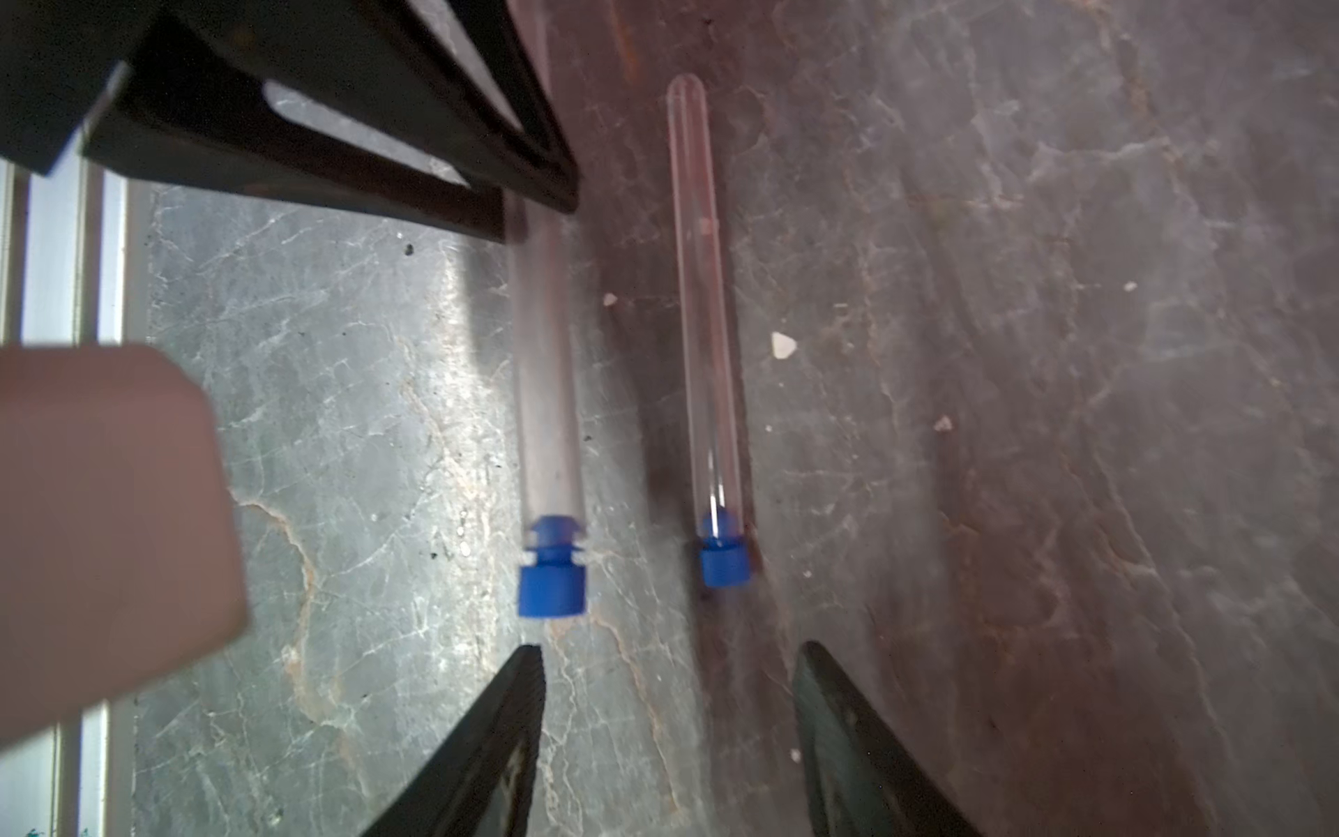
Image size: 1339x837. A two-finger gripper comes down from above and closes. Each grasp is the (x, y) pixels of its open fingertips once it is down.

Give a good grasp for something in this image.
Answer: [[506, 430], [628, 415]]

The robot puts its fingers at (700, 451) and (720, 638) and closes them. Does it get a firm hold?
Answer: Yes

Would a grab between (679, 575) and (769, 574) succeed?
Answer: Yes

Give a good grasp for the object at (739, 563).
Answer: [[665, 550], [775, 532]]

